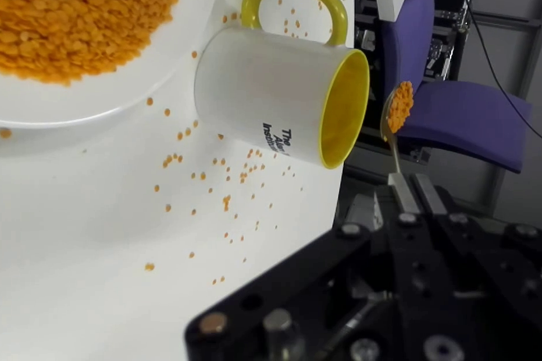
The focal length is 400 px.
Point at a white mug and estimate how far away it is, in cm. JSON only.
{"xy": [261, 85], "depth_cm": 24.4}
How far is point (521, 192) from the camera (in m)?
2.515
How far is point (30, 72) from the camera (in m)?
0.160
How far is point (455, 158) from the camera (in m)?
2.640
